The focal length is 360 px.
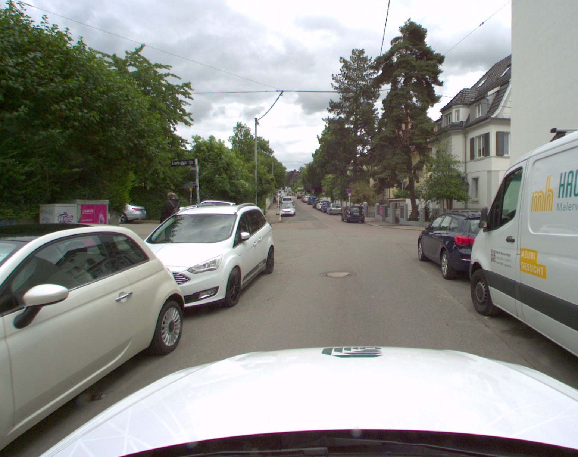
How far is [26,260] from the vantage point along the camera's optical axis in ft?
9.18

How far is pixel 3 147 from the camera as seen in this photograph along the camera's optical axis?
25.3ft

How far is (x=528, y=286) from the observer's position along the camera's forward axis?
3.50 m

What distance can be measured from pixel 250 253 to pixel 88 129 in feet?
16.1

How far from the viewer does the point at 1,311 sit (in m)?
2.63

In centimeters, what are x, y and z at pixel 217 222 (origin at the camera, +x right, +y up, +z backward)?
(-153, 15, -871)

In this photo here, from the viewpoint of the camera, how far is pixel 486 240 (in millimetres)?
4773

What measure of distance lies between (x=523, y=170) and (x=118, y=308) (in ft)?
14.3

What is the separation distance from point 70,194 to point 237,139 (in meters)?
60.2

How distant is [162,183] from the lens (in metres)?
26.4

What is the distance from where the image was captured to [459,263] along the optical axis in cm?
698

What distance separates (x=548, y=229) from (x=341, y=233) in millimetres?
16587

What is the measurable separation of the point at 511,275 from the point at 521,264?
0.98 feet

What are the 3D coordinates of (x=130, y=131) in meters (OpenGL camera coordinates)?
(-3.92, 2.47, -9.91)

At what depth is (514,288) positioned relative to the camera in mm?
3785

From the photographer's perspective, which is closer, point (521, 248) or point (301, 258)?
point (521, 248)

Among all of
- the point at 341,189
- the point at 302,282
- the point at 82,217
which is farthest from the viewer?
the point at 341,189

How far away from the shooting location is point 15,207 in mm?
8490

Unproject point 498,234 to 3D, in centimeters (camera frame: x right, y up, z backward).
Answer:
(273, -8, -432)

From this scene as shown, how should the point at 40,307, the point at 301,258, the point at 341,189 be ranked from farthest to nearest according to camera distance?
the point at 341,189 → the point at 301,258 → the point at 40,307

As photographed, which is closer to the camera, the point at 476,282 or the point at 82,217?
the point at 476,282

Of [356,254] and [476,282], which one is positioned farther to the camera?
[356,254]

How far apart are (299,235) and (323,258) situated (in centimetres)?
753
